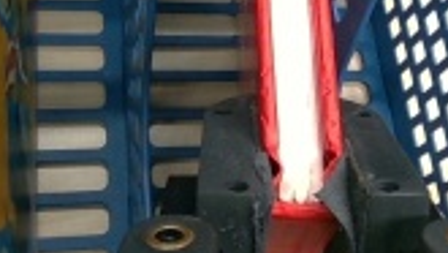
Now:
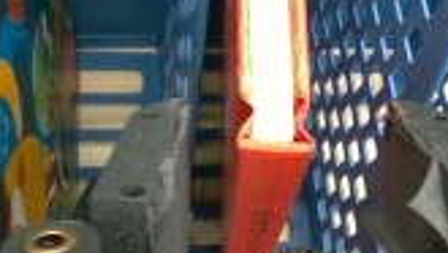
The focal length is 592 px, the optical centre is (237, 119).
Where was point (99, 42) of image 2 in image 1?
out of view
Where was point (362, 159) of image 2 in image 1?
hidden
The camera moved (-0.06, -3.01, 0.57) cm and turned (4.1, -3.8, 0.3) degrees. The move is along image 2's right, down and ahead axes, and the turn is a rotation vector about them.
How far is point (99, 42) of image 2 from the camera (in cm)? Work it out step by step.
Same point in image 1: out of view, so can't triangulate
Depth by eye ≈ 36.8 cm
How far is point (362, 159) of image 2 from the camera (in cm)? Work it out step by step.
Same point in image 1: hidden, so can't triangulate
Depth by eye ≈ 26.6 cm
